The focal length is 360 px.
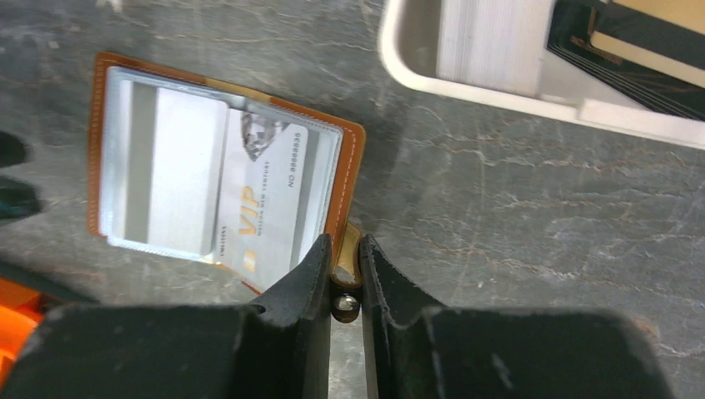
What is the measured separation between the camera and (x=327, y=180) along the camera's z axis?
0.175 meters

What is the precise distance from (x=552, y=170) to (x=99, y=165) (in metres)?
0.245

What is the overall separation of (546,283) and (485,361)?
0.649 ft

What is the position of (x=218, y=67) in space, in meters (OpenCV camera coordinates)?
(-0.068, -0.068, 0.184)

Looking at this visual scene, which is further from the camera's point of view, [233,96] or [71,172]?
[71,172]

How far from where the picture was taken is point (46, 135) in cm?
20.2

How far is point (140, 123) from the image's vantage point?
0.185 metres

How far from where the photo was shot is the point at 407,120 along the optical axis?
18.3 cm

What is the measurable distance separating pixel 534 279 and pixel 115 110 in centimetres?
24.3

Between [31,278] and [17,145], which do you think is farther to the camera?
[31,278]

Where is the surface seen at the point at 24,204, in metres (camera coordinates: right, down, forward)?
(-0.141, 0.001, 0.154)

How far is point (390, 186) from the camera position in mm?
193

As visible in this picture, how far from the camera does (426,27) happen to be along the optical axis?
12.3 cm

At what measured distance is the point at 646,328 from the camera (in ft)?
0.663

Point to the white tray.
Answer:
(465, 83)

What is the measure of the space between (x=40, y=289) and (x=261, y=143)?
0.569 feet

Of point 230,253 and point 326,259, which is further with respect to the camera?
point 230,253

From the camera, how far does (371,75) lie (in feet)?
0.587
